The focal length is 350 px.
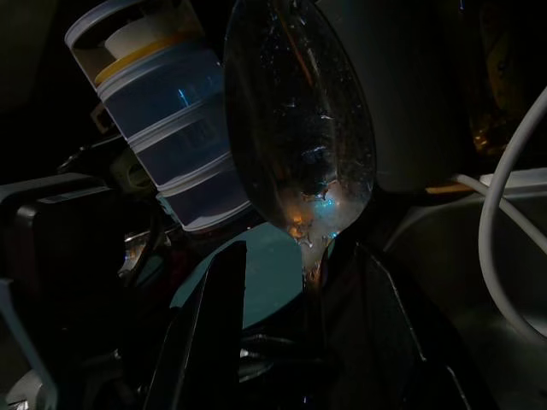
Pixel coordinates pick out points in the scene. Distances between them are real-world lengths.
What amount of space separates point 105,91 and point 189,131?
0.158 metres

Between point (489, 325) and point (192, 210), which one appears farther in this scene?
point (192, 210)

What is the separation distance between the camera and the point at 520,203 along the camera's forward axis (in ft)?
1.193

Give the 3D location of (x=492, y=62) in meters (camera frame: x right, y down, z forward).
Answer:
(0.225, -0.139, 0.350)

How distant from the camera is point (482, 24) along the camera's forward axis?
339mm

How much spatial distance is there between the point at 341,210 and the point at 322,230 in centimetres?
1.1

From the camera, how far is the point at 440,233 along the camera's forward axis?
1.344 feet

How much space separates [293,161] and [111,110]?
57.7 centimetres

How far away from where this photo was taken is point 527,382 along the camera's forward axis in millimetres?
373

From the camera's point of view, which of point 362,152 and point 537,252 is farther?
point 537,252

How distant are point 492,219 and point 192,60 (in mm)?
536

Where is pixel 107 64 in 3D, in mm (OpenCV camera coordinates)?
(-282, -231, 591)

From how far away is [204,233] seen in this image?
0.616 meters

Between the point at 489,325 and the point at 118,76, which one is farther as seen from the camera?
the point at 118,76

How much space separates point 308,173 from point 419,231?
1.106 ft

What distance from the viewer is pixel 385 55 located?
0.345 meters

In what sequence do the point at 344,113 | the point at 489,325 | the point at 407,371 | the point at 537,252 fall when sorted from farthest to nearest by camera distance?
1. the point at 489,325
2. the point at 537,252
3. the point at 344,113
4. the point at 407,371

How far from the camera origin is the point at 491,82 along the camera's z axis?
35.7cm

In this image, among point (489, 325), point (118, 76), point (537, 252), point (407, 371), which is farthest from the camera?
point (118, 76)

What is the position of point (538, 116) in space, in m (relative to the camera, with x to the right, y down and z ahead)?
(0.202, -0.063, 0.261)

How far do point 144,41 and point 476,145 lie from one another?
0.520m

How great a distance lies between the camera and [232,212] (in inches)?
24.52

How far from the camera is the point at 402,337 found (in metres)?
0.073
